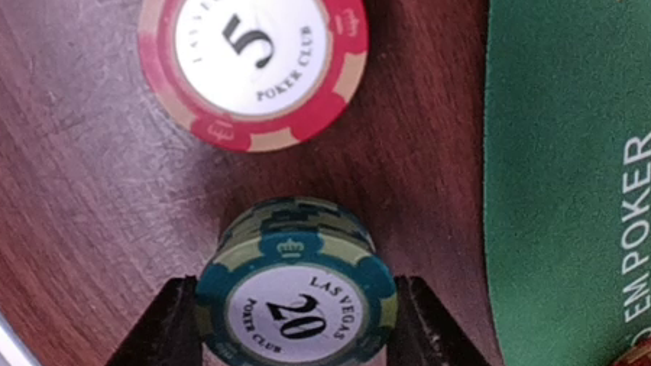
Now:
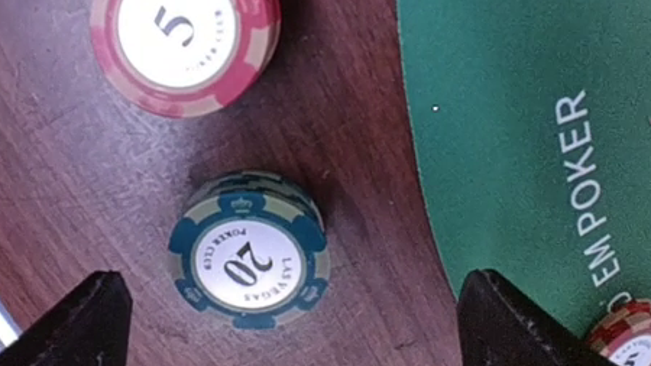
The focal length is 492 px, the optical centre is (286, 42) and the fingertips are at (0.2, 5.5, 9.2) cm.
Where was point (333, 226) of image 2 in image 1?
[386, 259]
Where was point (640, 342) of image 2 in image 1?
out of view
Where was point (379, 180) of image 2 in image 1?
[441, 213]
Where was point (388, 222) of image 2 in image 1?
[443, 256]
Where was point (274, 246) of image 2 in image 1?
[331, 294]
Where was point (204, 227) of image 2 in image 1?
[242, 275]
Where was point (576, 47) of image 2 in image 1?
out of view
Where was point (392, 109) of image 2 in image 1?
[466, 139]
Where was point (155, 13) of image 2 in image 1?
[225, 24]
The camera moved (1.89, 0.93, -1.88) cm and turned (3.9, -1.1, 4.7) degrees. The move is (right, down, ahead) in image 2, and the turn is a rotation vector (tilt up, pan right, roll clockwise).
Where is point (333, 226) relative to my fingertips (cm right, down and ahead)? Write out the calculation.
Same point in image 1: (386, 259)
Lens distortion: too large to triangulate
Depth ~ 12.9 cm
Right of the camera ~ 1.3 cm
Down from the camera ~ 5.1 cm
From the fingertips = (right, down, depth) - fingertips = (1.3, 5.1, 12.9) - (0.2, 5.5, 9.2) = (1.1, -0.4, 3.7) cm
Would closing now pinch that exact spot? no
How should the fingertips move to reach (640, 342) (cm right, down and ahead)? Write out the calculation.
Same point in image 1: out of view, so can't triangulate
Depth ~ 11.5 cm
Right of the camera ~ 12.1 cm
Down from the camera ~ 10.2 cm
From the fingertips = (right, down, depth) - fingertips = (12.1, 10.2, 11.5) - (0.2, 5.5, 9.2) = (11.9, 4.7, 2.3) cm
Would closing now pinch that exact spot? no
